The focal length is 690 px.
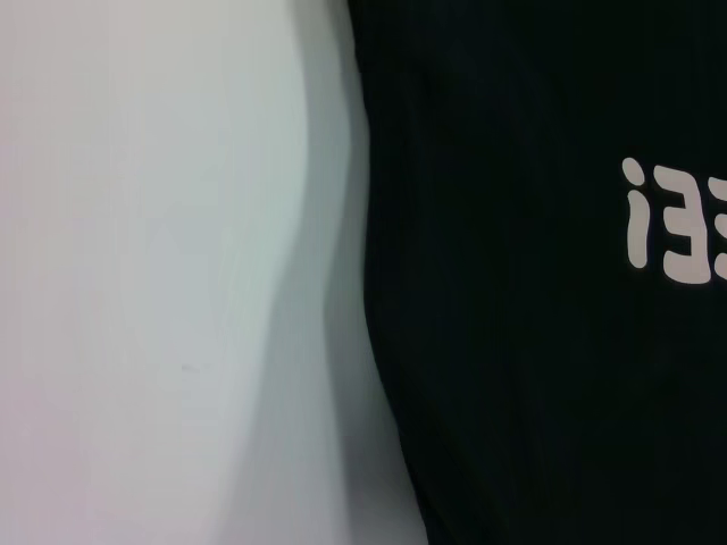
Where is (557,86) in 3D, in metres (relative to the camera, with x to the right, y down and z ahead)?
(0.083, -0.079, 0.290)

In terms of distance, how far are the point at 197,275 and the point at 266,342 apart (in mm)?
28

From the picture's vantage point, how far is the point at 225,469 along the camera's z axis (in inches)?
7.32

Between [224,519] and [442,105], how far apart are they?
0.15 m

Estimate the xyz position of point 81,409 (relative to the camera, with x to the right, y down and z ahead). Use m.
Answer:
(-0.067, 0.033, 0.171)

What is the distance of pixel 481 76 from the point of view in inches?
10.04

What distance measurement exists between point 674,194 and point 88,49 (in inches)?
9.90

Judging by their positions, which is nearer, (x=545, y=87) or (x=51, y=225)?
(x=51, y=225)

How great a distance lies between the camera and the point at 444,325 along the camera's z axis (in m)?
0.23

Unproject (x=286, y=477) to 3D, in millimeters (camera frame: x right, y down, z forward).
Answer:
(-19, 56, 194)

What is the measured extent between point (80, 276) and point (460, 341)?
0.12 meters

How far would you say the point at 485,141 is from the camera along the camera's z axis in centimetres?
25.3

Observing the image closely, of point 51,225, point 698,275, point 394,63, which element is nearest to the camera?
point 51,225

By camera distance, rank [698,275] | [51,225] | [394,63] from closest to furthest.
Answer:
[51,225], [394,63], [698,275]

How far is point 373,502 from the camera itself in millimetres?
206

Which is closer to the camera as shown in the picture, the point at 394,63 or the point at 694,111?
the point at 394,63

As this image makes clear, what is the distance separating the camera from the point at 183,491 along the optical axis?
0.18 meters

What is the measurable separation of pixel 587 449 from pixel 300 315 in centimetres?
11.7

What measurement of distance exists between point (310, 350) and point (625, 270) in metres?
0.15

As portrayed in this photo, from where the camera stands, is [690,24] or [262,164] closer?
[262,164]

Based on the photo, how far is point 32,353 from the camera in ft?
0.55

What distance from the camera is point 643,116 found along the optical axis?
0.32 meters

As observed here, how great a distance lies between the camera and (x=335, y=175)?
226 millimetres
